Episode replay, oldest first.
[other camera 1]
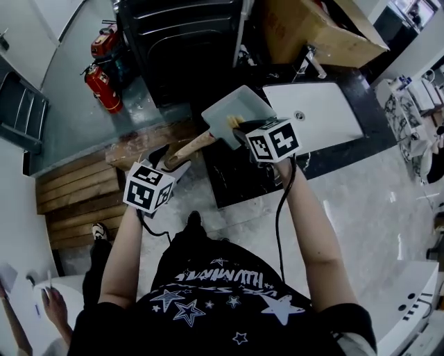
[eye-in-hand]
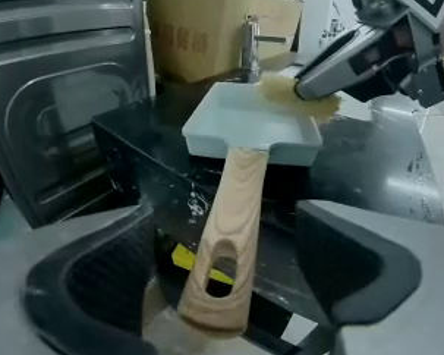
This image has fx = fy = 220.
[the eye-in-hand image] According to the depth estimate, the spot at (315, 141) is 24.1 cm from the camera.
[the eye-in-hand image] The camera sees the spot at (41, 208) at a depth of 59.3 cm.
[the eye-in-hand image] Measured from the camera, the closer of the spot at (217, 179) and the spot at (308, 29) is the spot at (217, 179).
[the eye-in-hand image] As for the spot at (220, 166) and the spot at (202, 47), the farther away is the spot at (202, 47).
